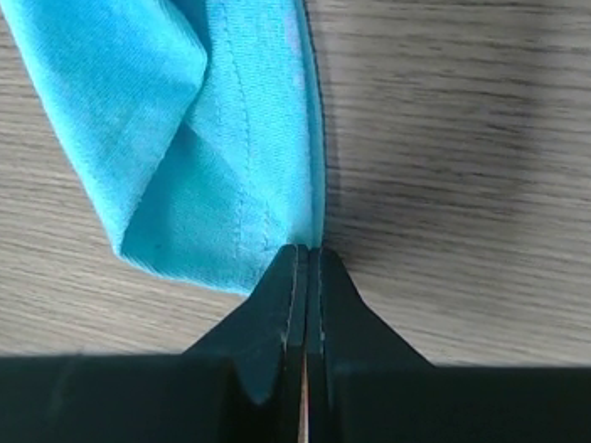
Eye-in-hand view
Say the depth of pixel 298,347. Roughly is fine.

~9 cm

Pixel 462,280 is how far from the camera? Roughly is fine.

~14 cm

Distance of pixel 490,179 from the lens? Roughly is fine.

~13 cm

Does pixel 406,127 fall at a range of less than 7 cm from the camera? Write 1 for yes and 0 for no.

0

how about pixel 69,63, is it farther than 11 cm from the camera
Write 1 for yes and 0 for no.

1

